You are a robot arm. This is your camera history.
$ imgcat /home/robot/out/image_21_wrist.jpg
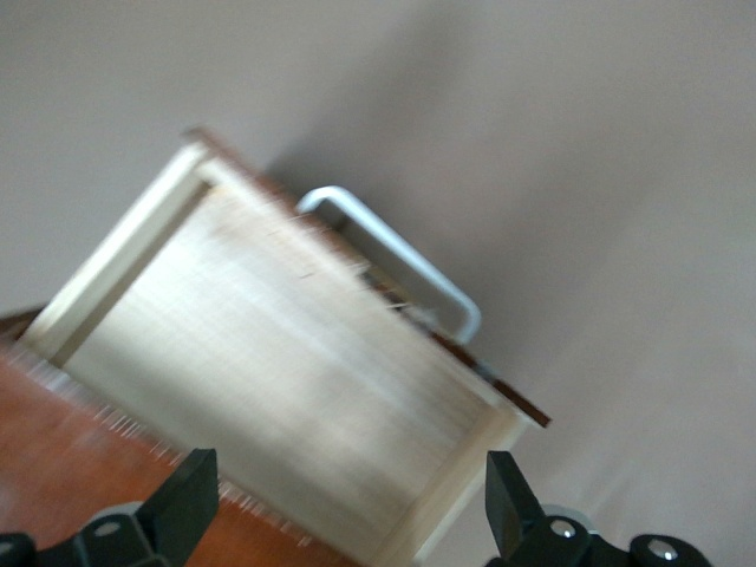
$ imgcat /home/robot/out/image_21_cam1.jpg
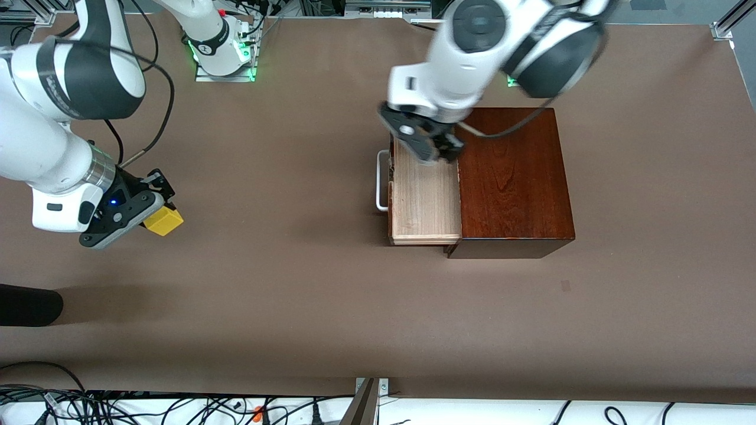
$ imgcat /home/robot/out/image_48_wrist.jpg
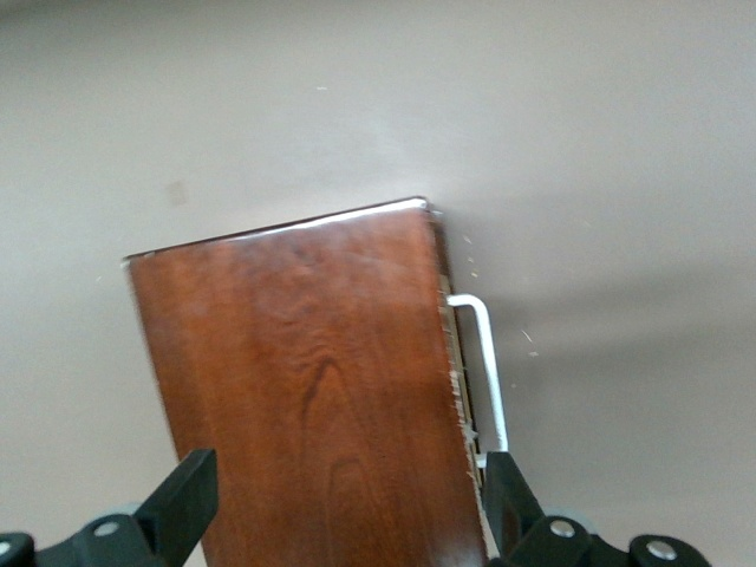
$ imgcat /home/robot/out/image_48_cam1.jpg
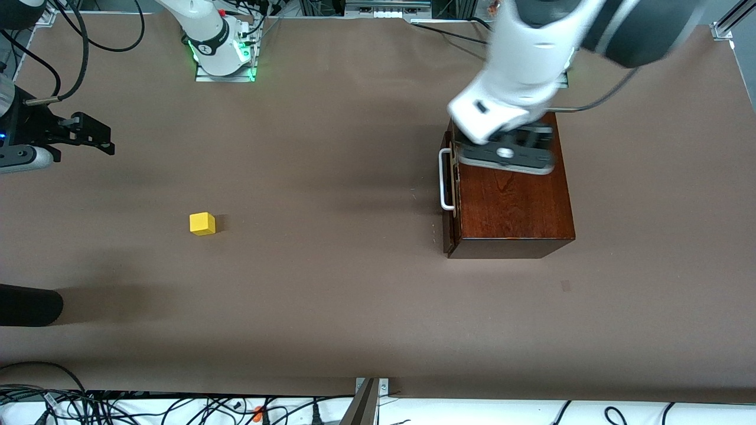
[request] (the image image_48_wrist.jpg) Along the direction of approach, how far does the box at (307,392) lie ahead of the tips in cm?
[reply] 21.4
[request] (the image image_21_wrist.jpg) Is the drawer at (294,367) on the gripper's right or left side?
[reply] left
